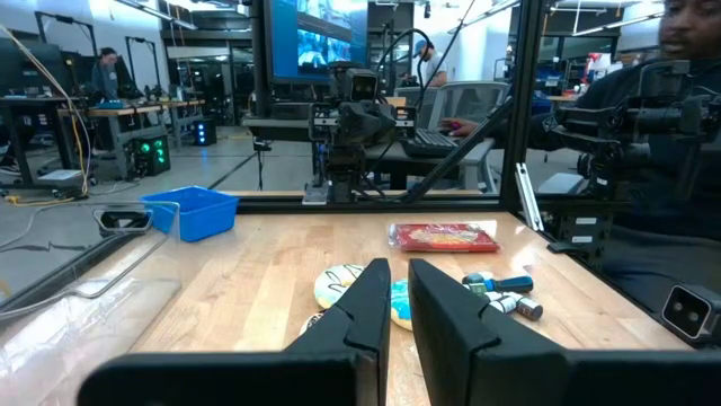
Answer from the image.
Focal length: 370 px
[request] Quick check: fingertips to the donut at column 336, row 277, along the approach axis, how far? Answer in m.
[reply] The donut at column 336, row 277: 0.306 meters.
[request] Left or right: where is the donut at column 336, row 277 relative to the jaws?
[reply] Left, no doubt.
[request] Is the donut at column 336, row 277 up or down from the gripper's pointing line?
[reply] It's down in the gripper's frame.
